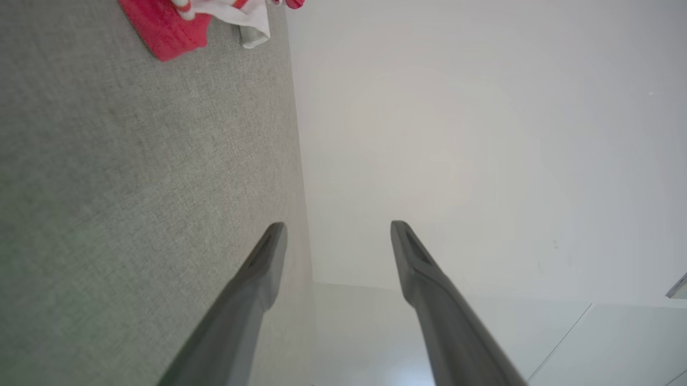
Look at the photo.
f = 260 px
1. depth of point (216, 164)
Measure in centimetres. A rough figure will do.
17
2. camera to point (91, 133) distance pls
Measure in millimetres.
99
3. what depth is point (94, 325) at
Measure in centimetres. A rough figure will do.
10
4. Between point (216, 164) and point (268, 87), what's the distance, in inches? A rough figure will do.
4
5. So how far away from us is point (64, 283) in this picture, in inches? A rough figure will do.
4
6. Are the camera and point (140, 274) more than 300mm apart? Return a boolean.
False
